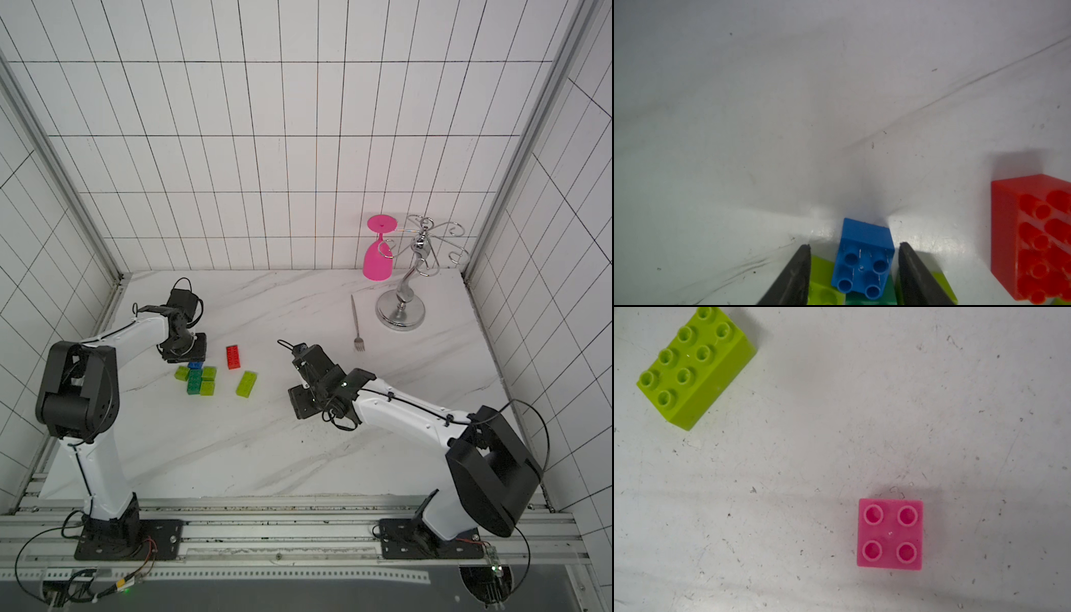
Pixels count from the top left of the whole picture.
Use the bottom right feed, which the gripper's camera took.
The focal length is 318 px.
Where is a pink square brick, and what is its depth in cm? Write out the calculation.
Location: (889, 534)
Edges: (858, 533), (923, 535)
Apparent span = sqrt((923 - 858)^2 + (535 - 533)^2) = 65 px
Real span: about 3.2 cm
Depth = focal length * real span / apparent span = 318 * 3.2 / 65 = 15.7 cm
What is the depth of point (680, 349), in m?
0.186
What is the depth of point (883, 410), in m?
0.183
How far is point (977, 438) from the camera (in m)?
0.174
